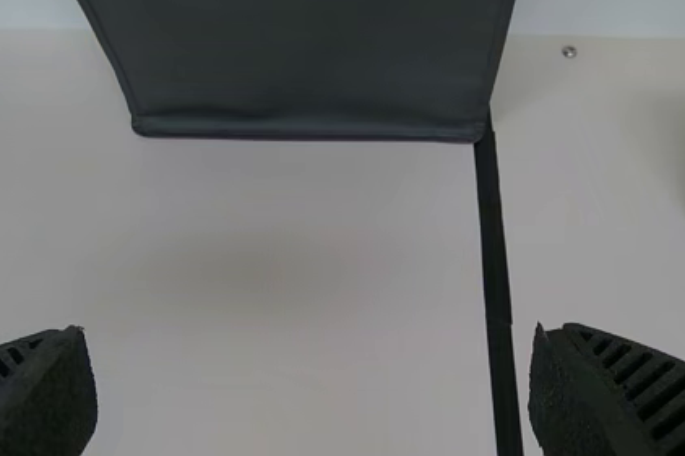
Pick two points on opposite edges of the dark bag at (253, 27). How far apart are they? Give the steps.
Real span: about 28.8 cm
Edges: (94, 27), (505, 27)
Span in pixels = 505 - 94 = 411 px
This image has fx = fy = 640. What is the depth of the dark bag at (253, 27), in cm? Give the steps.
Distance = focal length * real span / span in pixels = 640 * 28.8 / 411 = 44.8 cm
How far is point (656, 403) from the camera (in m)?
0.089
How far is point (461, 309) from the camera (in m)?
0.478
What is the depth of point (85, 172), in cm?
52.5
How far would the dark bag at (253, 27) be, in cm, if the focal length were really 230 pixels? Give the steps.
Distance = focal length * real span / span in pixels = 230 * 28.8 / 411 = 16.1 cm
